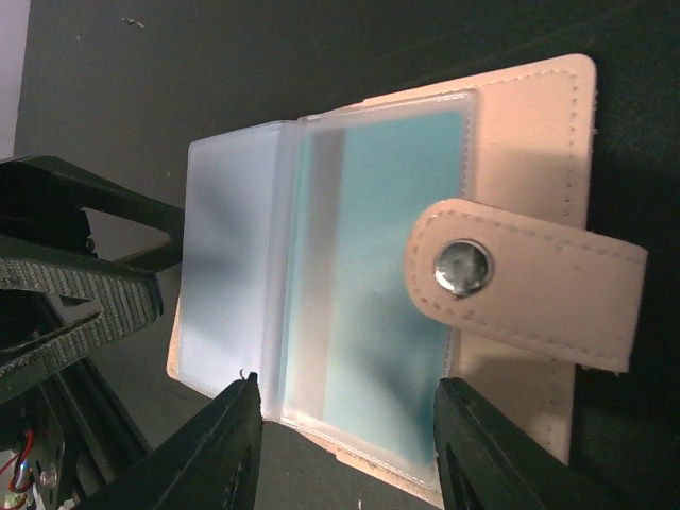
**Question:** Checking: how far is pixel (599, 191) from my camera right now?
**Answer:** 8.3 centimeters.

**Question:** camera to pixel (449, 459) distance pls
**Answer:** 8.3 centimeters.

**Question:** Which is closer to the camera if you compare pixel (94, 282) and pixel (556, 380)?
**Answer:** Pixel (556, 380).

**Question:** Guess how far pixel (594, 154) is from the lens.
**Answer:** 8.4 centimeters.

